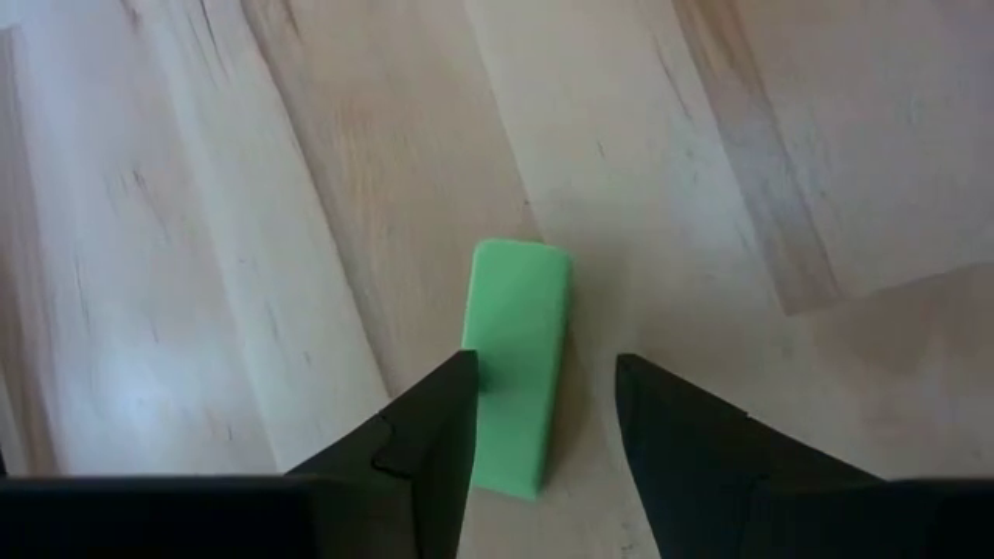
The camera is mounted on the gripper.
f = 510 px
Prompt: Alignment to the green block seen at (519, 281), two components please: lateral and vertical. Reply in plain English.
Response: Shift 0.006 metres to the left and 0.019 metres up.

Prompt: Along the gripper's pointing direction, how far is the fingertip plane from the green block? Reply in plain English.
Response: The green block: 0.006 metres.

